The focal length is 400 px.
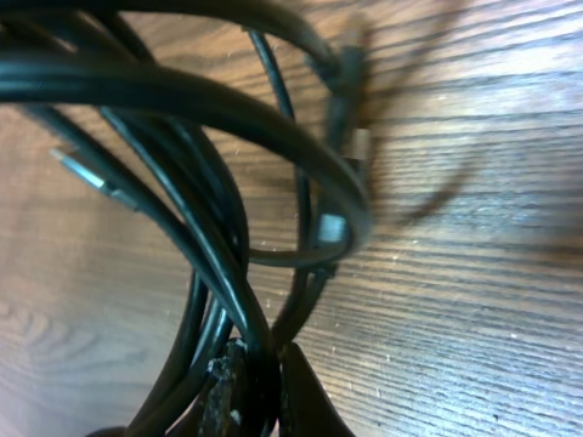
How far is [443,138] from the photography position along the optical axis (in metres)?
0.125

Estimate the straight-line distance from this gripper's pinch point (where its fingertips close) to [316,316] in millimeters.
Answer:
65

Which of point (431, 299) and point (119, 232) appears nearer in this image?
point (431, 299)

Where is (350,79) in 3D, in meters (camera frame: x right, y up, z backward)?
(0.020, 0.048, -0.136)

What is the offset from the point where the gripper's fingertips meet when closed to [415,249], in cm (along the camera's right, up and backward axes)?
(4.6, 2.4, -3.9)

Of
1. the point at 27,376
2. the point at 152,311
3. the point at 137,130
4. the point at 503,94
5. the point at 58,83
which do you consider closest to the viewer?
the point at 58,83

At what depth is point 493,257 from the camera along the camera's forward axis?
0.122 metres

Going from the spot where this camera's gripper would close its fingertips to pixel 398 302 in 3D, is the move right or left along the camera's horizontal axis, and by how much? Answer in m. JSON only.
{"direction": "right", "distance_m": 0.041}

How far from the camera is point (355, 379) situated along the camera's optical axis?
6.01 inches

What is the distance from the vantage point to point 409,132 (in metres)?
0.130

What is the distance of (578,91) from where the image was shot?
10.6cm

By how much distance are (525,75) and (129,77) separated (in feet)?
0.353

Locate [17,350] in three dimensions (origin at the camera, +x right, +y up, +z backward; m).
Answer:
(-0.230, -0.111, -0.320)

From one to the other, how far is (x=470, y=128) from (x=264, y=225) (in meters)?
0.085

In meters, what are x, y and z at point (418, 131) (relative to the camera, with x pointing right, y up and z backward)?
(0.041, 0.028, -0.129)

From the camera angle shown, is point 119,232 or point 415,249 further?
point 119,232

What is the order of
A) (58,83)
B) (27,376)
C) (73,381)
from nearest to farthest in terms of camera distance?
1. (58,83)
2. (73,381)
3. (27,376)

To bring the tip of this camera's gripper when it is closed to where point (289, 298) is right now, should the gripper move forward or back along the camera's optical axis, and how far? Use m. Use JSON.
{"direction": "forward", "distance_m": 0.056}

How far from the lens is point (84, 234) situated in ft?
0.790

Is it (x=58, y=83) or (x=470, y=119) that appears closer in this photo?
(x=58, y=83)

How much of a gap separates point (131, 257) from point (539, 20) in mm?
206

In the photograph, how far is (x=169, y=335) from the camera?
0.209 metres

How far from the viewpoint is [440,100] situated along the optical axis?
12.4 cm

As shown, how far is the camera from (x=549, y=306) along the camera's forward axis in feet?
0.380

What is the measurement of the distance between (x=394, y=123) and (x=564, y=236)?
5.9cm

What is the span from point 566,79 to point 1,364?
443 mm
